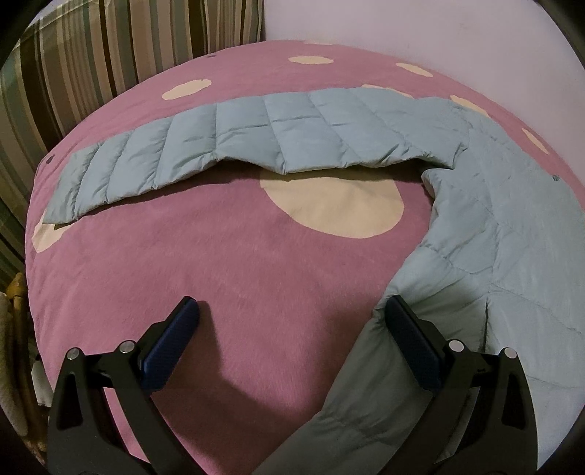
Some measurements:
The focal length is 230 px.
pixel column 407, row 289 or pixel column 223, row 420 in front: Pixel column 223, row 420
pixel column 265, row 307 or pixel column 229, row 398 in front: Pixel column 229, row 398
pixel column 206, row 291 or pixel column 406, row 367 in front: Pixel column 406, row 367
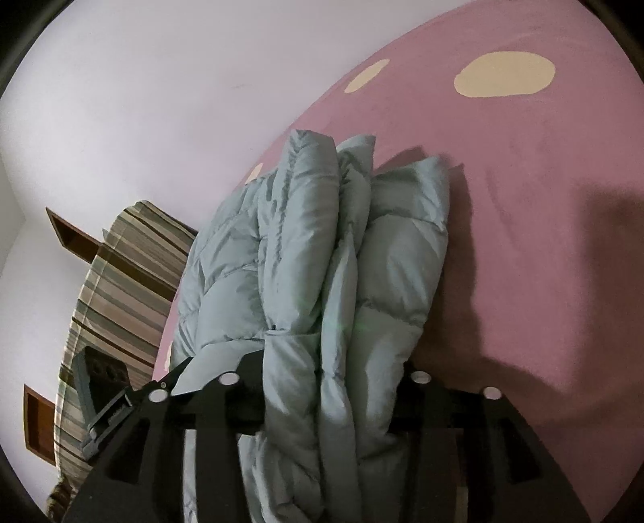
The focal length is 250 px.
pixel column 147, row 249 or pixel column 131, row 334 in front: Pixel column 131, row 334
pixel column 215, row 100 or pixel column 356, row 453 in front: Pixel column 356, row 453
pixel column 525, row 198 or pixel column 390, row 465 in front: Pixel column 390, row 465
